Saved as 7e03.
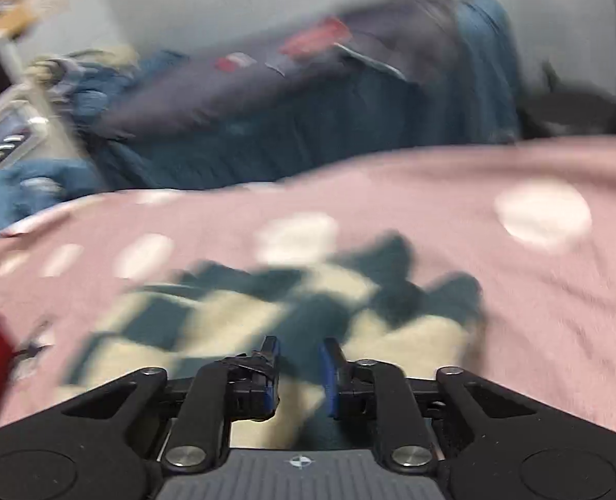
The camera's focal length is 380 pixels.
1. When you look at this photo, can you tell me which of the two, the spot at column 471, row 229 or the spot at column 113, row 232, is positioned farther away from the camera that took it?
Probably the spot at column 113, row 232.
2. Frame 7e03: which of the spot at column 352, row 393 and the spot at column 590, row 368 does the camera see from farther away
My answer is the spot at column 590, row 368.
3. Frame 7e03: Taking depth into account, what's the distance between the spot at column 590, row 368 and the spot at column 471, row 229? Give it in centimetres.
My estimate is 13.7cm.
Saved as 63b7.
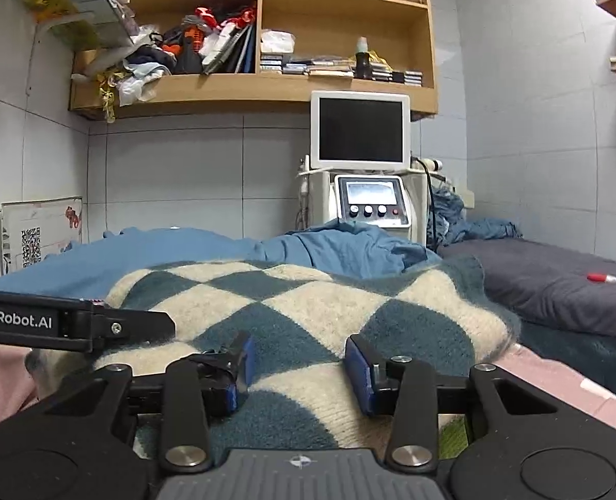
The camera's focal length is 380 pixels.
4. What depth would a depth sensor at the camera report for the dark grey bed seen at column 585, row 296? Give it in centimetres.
82.3cm.
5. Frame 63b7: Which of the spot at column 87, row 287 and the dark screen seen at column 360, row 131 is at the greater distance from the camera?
The dark screen seen at column 360, row 131 is further away.
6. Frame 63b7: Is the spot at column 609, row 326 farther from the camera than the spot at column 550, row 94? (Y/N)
N
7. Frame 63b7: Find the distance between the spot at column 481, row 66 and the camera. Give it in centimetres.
That's 216.0cm.
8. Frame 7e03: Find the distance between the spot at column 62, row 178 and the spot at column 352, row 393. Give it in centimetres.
I get 88.4cm.
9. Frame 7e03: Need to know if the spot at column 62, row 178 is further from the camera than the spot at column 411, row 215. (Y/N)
Y
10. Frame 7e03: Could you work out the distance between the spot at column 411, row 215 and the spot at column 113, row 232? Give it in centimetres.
They're about 39.8cm apart.
